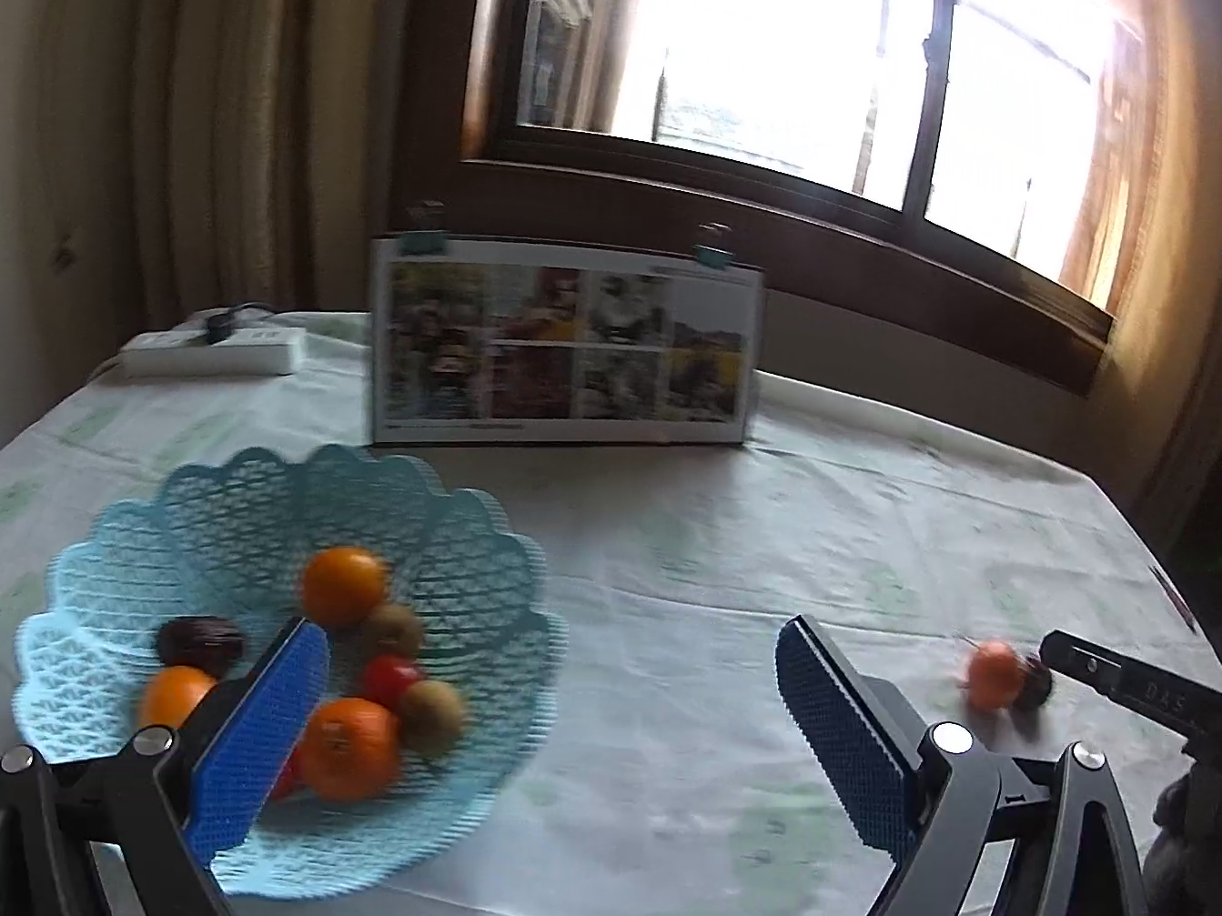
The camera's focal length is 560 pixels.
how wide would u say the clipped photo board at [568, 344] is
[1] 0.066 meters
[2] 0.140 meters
[2] 0.140 meters
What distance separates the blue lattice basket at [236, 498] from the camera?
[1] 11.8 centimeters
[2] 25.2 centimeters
[2] 25.2 centimeters
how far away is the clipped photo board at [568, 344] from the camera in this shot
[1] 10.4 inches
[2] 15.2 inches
[2] 15.2 inches
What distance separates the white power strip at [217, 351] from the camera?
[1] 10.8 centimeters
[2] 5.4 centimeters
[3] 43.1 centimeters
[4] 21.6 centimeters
[3] 43.1 centimeters
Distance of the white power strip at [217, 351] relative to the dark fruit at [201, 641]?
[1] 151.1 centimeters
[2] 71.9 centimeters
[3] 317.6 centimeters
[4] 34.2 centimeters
[4] 34.2 centimeters
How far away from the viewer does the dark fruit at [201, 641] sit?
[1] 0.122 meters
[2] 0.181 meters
[2] 0.181 meters
